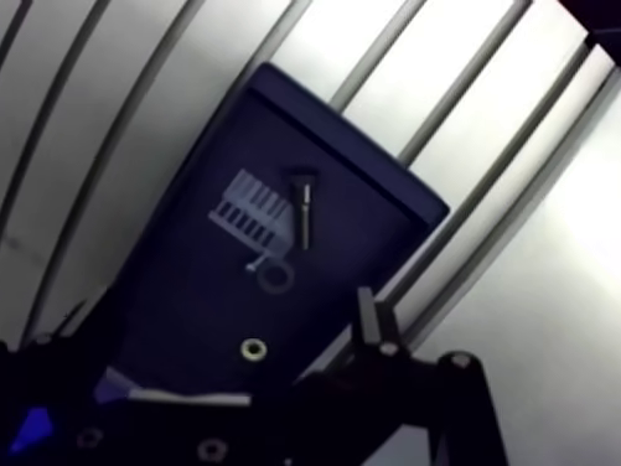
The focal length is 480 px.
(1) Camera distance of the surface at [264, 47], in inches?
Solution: That's 9.8 inches.
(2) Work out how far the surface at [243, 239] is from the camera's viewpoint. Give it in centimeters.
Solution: About 27.6 centimeters.
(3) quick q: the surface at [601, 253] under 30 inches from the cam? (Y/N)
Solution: Y
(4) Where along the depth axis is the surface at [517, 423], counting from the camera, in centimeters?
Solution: About 32.4 centimeters from the camera.
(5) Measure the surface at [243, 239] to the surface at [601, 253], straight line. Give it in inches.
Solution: ~9.2 inches
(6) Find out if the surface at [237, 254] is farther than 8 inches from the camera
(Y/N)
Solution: Y
